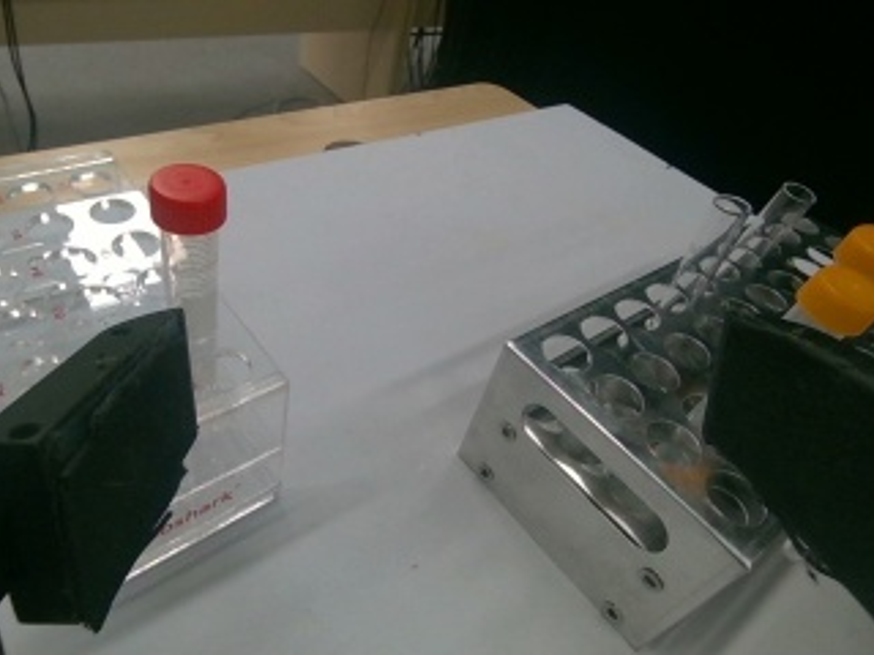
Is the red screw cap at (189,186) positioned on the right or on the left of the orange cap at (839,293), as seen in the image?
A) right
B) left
B
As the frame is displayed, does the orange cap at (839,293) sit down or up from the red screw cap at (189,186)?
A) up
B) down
B
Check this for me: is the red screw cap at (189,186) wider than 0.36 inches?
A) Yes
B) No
A
